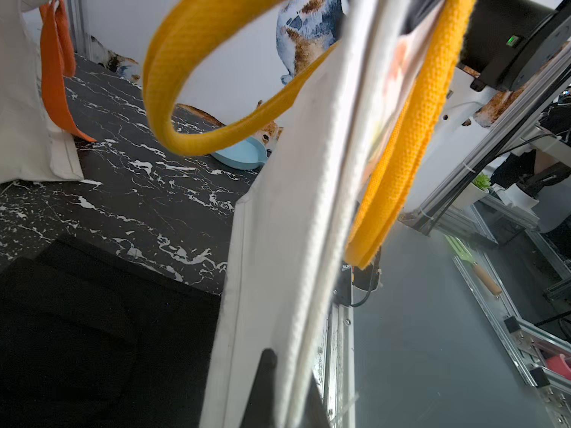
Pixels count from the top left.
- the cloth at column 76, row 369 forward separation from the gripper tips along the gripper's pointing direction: 10 centimeters
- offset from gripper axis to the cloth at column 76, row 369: Left: 21 centimeters, down: 15 centimeters
